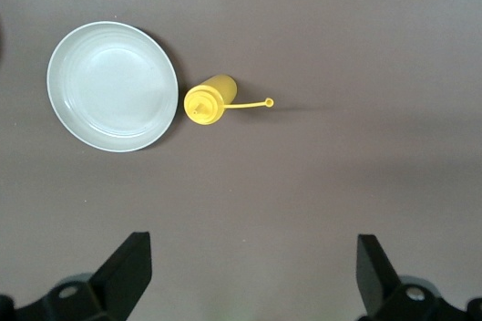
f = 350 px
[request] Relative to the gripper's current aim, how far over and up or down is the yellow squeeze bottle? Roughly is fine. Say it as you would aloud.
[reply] Seven centimetres to the left; five centimetres up
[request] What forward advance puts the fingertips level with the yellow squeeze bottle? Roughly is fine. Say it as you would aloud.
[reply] Twenty-five centimetres
